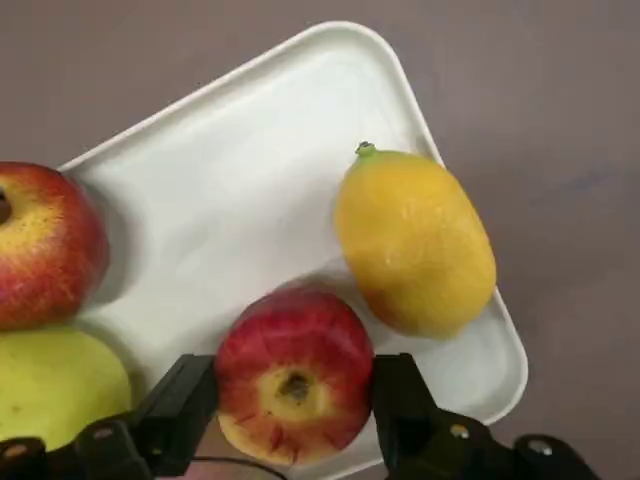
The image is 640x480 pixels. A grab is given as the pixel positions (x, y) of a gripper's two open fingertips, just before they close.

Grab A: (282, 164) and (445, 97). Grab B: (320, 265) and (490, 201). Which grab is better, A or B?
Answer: B

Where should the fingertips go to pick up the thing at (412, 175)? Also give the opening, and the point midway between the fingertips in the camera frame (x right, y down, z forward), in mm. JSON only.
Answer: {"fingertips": [[325, 269], [488, 204]], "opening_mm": 77, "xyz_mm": [36, -3, 172]}

